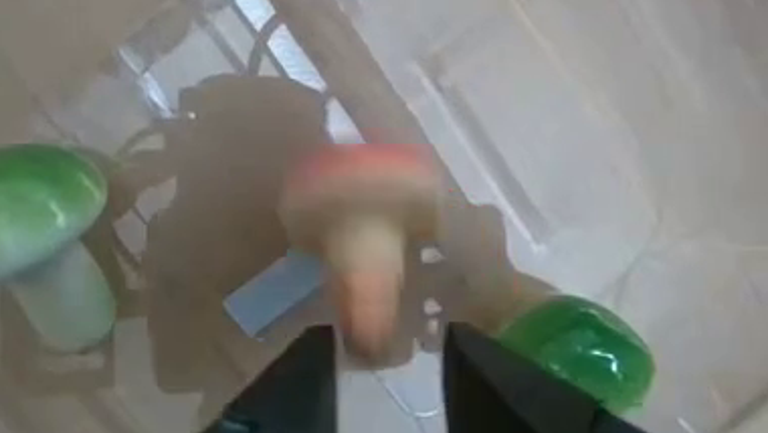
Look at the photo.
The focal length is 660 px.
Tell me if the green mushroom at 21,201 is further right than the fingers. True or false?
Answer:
false
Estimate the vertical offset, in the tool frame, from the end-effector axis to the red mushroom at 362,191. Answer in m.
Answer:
up: 0.025
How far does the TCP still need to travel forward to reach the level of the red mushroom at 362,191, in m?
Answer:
0.012
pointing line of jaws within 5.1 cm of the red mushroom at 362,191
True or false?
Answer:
true
